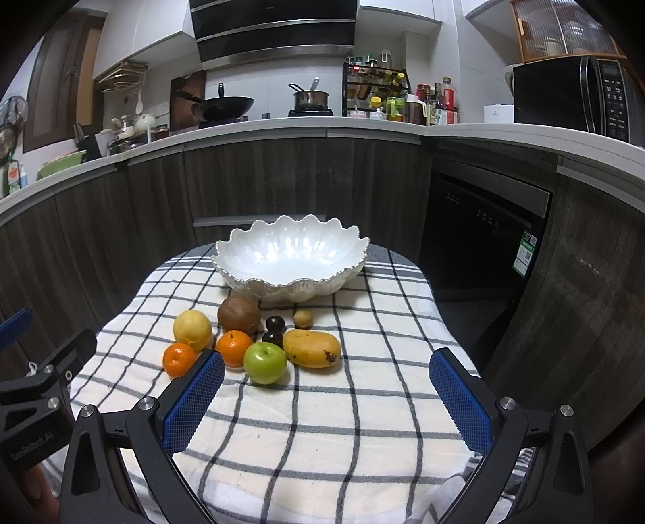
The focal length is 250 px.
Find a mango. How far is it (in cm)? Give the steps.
Location: (305, 348)
Endpoints: (282, 346), (340, 352)
Size in the image = √((340 - 282)² + (352 - 346)²) = 58 px
True size ≈ 6.9 cm
Distance from the camera = focal length × true size / size in the image = 250 × 6.9 / 58 = 29.7 cm
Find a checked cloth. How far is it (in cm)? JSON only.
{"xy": [357, 441], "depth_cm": 20.1}
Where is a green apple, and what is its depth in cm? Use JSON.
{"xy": [265, 359], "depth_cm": 24.6}
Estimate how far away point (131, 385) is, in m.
0.225
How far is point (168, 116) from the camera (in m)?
1.130
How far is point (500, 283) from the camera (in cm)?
46.2
